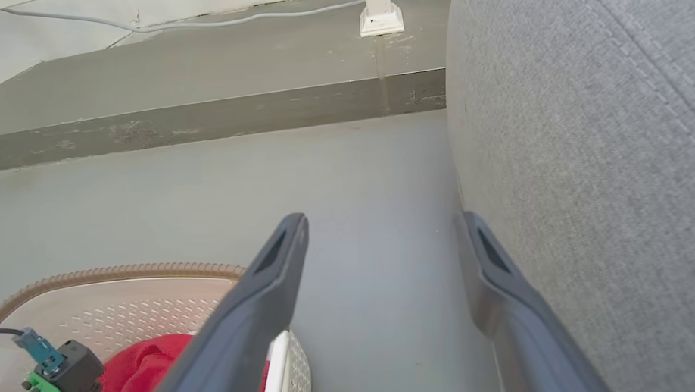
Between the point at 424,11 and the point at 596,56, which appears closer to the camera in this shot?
the point at 596,56

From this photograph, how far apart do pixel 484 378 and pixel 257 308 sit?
0.335 meters

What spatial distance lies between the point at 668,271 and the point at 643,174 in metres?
0.029

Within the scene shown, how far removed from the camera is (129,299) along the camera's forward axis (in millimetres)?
344

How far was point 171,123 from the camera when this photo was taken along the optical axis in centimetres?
60.3

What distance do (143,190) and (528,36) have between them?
58.2cm

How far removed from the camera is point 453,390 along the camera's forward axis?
339 mm

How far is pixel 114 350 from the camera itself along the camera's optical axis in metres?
0.388

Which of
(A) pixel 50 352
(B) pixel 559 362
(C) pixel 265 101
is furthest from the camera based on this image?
(C) pixel 265 101

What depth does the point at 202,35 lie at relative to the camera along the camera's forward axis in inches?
28.18

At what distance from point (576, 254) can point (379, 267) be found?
0.313m

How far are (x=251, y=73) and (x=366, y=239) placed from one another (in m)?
0.337

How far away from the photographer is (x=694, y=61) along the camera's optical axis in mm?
101

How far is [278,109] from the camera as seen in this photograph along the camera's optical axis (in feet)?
1.895

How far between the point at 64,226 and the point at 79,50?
1.488 feet

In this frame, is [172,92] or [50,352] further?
[172,92]

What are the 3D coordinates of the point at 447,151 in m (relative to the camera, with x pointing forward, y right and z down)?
(0.512, 0.140, -0.062)

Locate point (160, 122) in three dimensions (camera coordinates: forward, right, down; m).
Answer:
(0.604, -0.297, -0.117)

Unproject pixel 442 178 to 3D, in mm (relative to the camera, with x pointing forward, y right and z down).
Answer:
(486, 127, -23)

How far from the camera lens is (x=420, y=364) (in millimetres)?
358

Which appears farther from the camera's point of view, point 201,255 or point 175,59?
point 175,59

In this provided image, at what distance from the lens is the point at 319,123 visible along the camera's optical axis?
1.949 ft

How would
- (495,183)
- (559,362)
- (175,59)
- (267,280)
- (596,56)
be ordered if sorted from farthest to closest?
1. (175,59)
2. (495,183)
3. (596,56)
4. (267,280)
5. (559,362)
